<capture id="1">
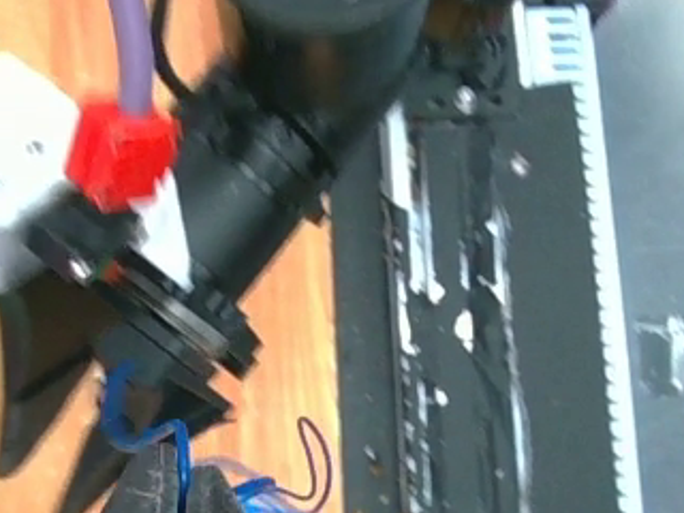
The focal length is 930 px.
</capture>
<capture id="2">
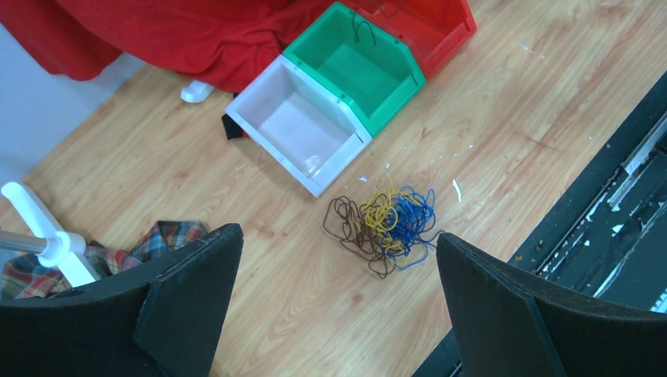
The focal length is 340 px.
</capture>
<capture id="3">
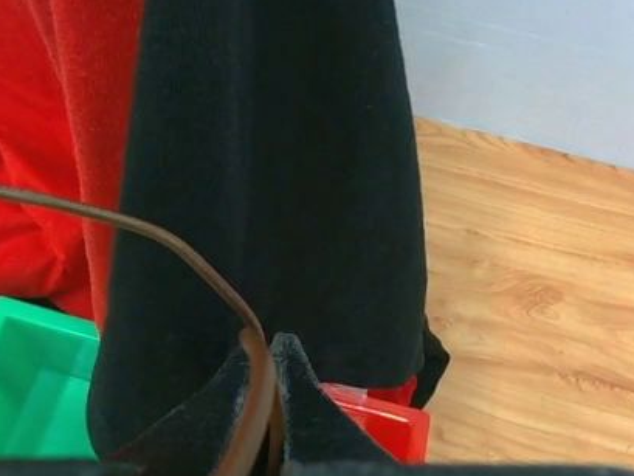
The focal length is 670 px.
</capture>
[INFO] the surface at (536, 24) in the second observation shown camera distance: 54.1 centimetres
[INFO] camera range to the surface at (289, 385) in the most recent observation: 10.7 centimetres
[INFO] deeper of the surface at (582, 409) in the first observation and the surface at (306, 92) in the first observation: the surface at (582, 409) in the first observation
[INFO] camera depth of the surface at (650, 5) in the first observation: 63.4 centimetres
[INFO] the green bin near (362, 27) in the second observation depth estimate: 50.8 centimetres
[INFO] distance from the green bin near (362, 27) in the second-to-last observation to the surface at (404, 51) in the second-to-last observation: 7.9 centimetres
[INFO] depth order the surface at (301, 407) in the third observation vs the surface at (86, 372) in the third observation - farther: the surface at (86, 372) in the third observation
